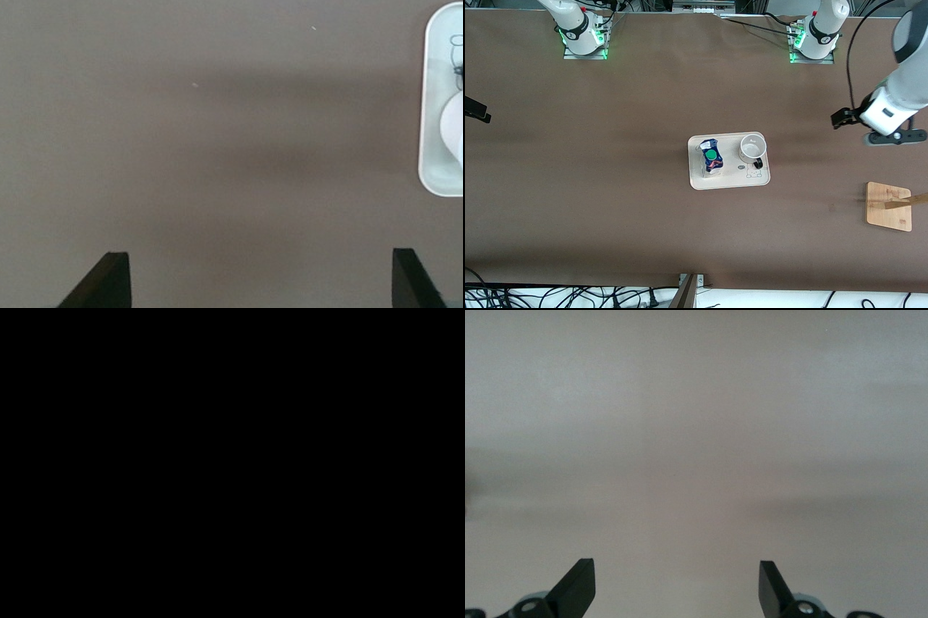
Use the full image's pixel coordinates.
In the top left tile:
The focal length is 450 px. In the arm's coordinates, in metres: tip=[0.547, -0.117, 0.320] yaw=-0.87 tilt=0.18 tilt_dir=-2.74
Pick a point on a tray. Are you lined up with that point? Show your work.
Tray: pixel (439, 100)
Going straight down, the gripper lands at: (297, 71)
Error right in the picture ≈ 0.155 m
Error up in the picture ≈ -0.034 m
Picture right, in the arm's axes = (cos(yaw), sin(yaw)) = (cos(-0.87), sin(-0.87)) = (0.645, -0.764)
Picture up, in the arm's axes = (-sin(yaw), cos(yaw)) = (0.764, 0.645)
Move = error right × picture right + error up × picture up = 0.155 × (0.645, -0.764) + (-0.034) × (0.764, 0.645) = (0.074, -0.140) m
New position = tip + move = (0.547, -0.117) + (0.074, -0.140) = (0.621, -0.257) m
Distance to move = √(0.074² + (-0.140)²) = 0.158 m
Lined up (within 0.02 m)? 0.158 ≥ 0.02, so no
